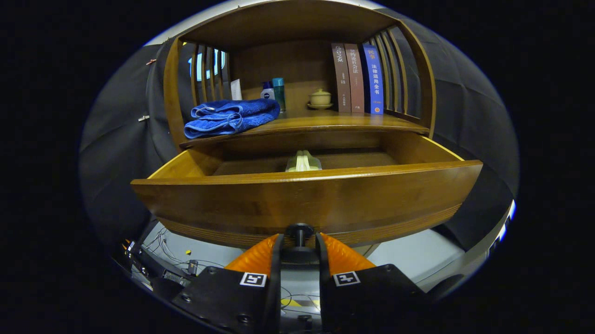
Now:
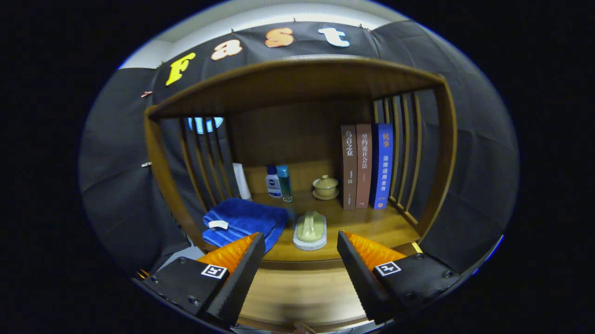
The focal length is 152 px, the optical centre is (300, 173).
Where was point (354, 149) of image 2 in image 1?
[344, 58]
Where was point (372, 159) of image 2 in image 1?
[362, 66]
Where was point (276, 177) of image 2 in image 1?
[271, 90]
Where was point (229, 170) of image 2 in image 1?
[227, 87]
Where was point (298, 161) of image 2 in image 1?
[294, 82]
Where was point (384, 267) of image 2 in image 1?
on the gripper
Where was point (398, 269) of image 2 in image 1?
on the gripper
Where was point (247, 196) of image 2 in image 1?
hidden
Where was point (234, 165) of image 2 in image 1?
[232, 83]
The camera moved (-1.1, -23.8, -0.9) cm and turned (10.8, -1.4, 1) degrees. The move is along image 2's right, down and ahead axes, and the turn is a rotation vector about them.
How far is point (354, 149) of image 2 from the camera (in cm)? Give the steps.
In image 1: (344, 58)
Lens distortion: too large to triangulate
Estimated depth ~ 34.9 cm
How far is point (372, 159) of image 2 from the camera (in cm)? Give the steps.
In image 1: (362, 66)
Lens distortion: too large to triangulate
Estimated depth ~ 36.2 cm
